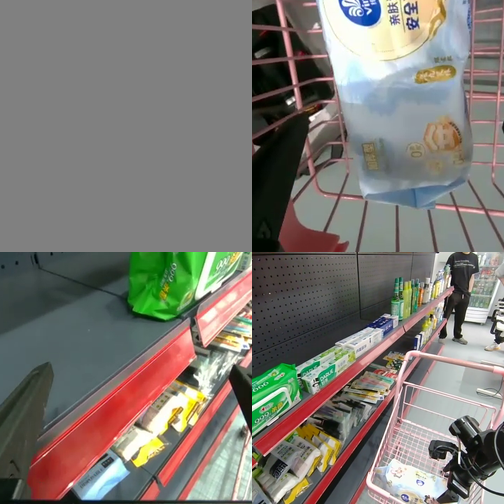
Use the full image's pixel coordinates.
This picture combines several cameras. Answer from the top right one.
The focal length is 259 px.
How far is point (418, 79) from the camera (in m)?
0.135
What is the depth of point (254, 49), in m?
0.739
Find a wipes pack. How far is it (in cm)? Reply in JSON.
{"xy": [401, 107], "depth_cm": 14.0}
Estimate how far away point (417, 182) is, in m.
0.153
